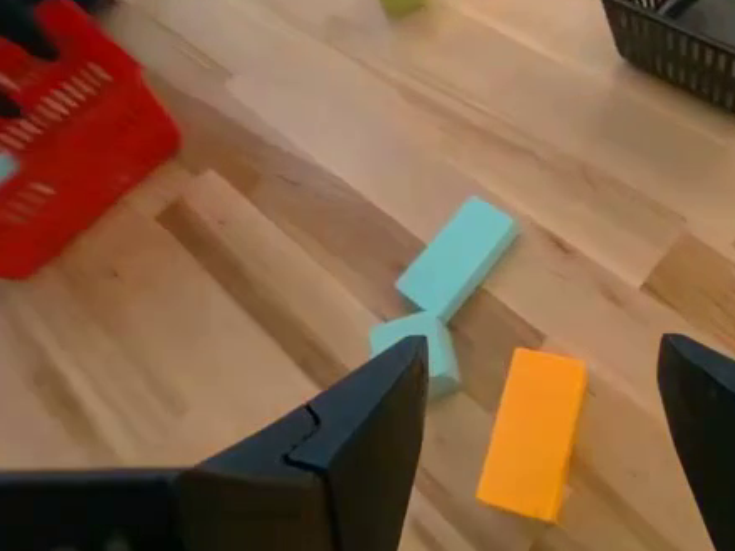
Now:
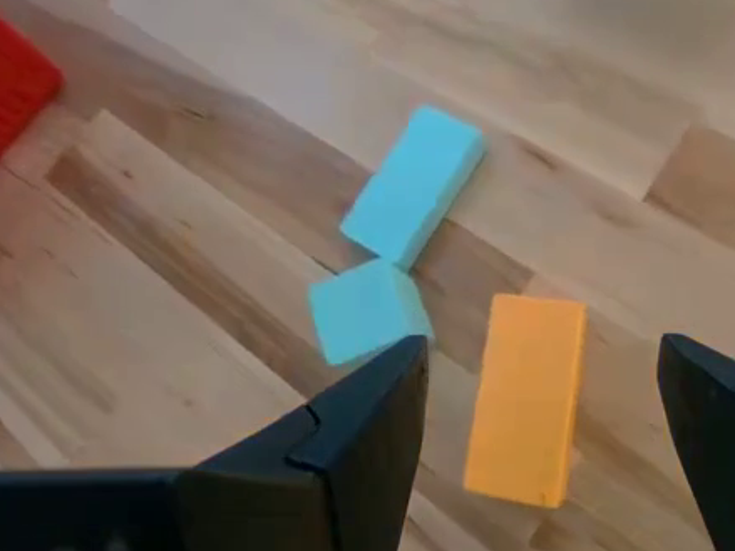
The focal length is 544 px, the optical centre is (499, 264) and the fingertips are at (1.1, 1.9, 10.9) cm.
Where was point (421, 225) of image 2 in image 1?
[460, 288]
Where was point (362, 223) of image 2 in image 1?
[413, 283]
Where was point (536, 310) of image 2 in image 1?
[546, 363]
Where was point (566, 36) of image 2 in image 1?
[591, 153]
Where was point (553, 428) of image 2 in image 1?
[552, 454]
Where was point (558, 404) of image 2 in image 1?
[558, 436]
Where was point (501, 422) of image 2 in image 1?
[511, 449]
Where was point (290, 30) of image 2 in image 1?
[372, 125]
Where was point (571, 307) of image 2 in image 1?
[574, 363]
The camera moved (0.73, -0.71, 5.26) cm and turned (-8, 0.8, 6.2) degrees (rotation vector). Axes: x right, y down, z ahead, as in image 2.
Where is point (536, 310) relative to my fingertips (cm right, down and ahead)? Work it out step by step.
In image 1: (546, 363)
Lens distortion: small
Without the rotation = (546, 363) rotated by (8, -0.8, -6.2) degrees = (544, 281)
Disparity in y = 281 − 310 = -29 px
Pixels from centre = 281 − 264 = 17 px
Depth = (focal length × move down − pixels from centre × move ahead) / disparity = (544 × (-0.71) − 17 × 5.26) / (-29) = (-386.24 − 89.42) / (-29) = -475.66 / (-29) = 16.4 cm
Right of the camera = (x − centre x) × depth / focal length = (536 − 499) × 16.4 / 544 = 1.1 cm
Down from the camera = (y − centre y) × depth / focal length = (310 − 264) × 16.4 / 544 = 1.4 cm
Offset = (right, down, depth) − fingertips = (1.1, 1.4, 16.4) − (1.1, 1.9, 10.9) = (0.0, -0.5, 5.5) cm
If I closed now, would that point be between the fingertips? no
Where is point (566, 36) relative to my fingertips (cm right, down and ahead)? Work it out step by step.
In image 1: (591, 153)
Lens distortion: small, but the parallax is too slight for a reliable depth
Depth ≈ 23.0 cm
Right of the camera = (x − centre x) × depth / focal length = (566 − 499) × 23.0 / 544 = 2.8 cm
Down from the camera = (y − centre y) × depth / focal length = (36 − 264) × 23.0 / 544 = -9.6 cm
Offset = (right, down, depth) − fingertips = (2.8, -9.6, 23.0) − (1.1, 1.9, 10.9) = (1.7, -11.5, 12.1) cm
If I closed now, would that point be between the fingertips? no
